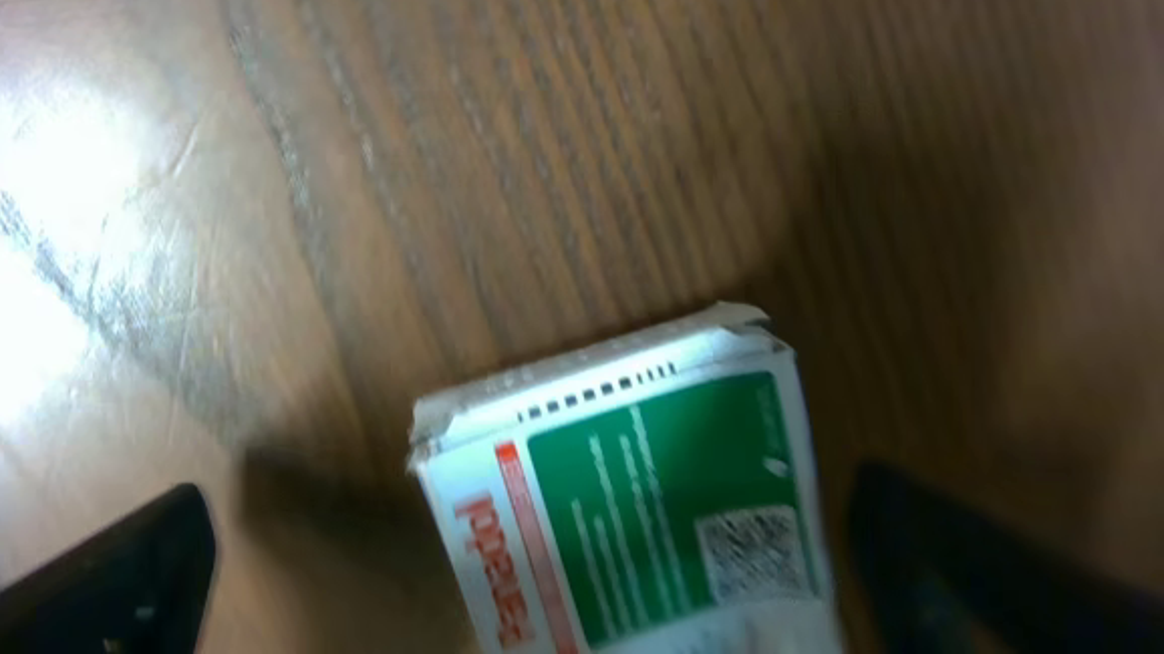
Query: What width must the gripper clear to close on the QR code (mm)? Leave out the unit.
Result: 14
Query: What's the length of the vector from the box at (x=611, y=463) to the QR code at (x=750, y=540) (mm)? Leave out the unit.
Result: 23
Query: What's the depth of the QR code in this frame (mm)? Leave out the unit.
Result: 92
